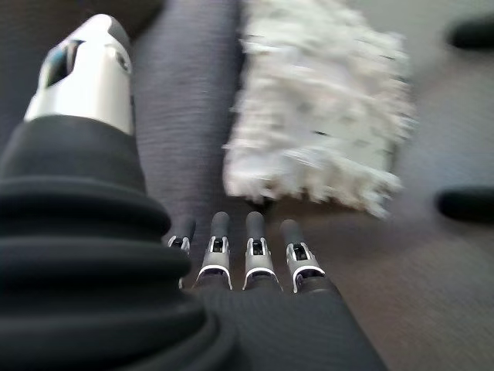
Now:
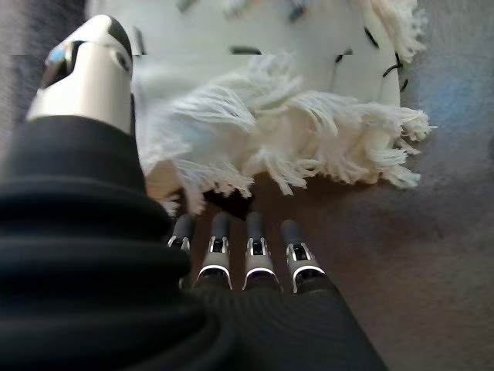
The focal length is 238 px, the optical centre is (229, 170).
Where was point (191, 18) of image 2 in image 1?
[305, 120]
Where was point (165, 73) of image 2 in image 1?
[289, 138]
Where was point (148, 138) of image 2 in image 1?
[275, 161]
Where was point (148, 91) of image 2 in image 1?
[280, 143]
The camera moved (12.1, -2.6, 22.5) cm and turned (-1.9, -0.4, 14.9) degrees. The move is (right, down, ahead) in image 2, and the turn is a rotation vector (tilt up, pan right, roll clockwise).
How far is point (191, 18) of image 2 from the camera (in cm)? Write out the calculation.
Same point in image 1: (305, 120)
Lens distortion: small
With the camera's turn undone = (305, 120) rotated by (1.9, 0.4, -14.9) degrees = (291, 93)
Shift in x = 291 - 191 = 100 px
Pixels from centre = 291 - 229 = 62 px
Depth = (focal length * move right - pixels from centre * move ahead) / shift = (238 * 12.1 - 62 * 22.5) / 100 = (2879.8 - 1395) / 100 = 1484.8 / 100 = 14.8 cm
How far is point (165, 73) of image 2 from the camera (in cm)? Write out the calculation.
Same point in image 1: (289, 138)
Lens distortion: small
With the camera's turn undone = (289, 138) rotated by (1.9, 0.4, -14.9) degrees = (280, 115)
Shift in x = 280 - 165 = 115 px
Pixels from centre = 280 - 229 = 51 px
Depth = (focal length * move right - pixels from centre * move ahead) / shift = (238 * 12.1 - 51 * 22.5) / 115 = (2879.8 - 1147.5) / 115 = 1732.3 / 115 = 15.1 cm
